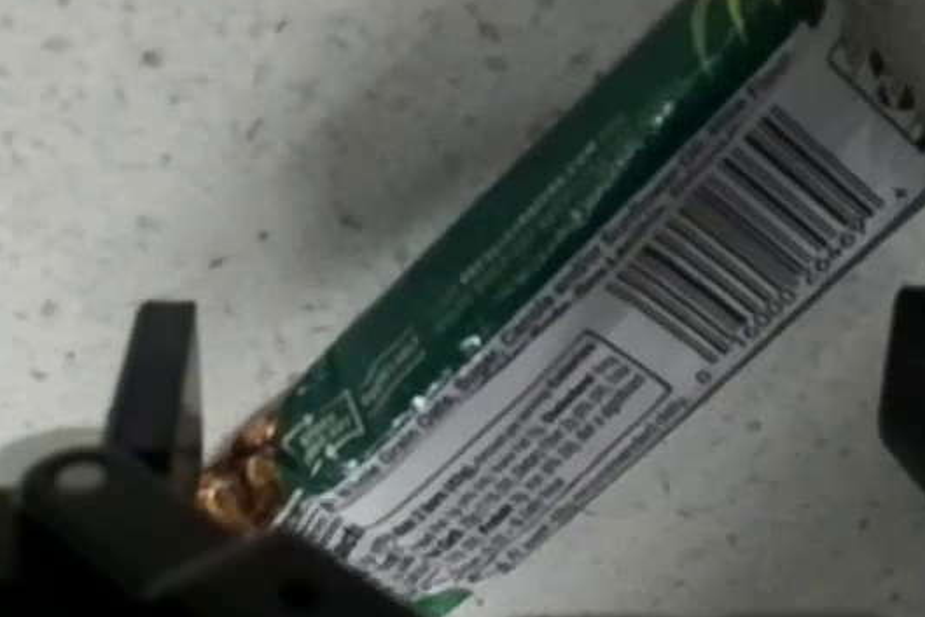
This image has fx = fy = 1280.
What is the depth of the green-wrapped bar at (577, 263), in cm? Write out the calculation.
Actual size: about 4.3 cm
Endpoints: (491, 185), (717, 389)
Size in pixels = sqrt((717 - 491)^2 + (389 - 185)^2) = 304 px
Depth = focal length * actual size / size in pixels = 1280 * 4.3 / 304 = 18.1 cm
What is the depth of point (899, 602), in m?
0.25
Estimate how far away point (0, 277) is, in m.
0.18
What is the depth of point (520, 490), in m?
0.18
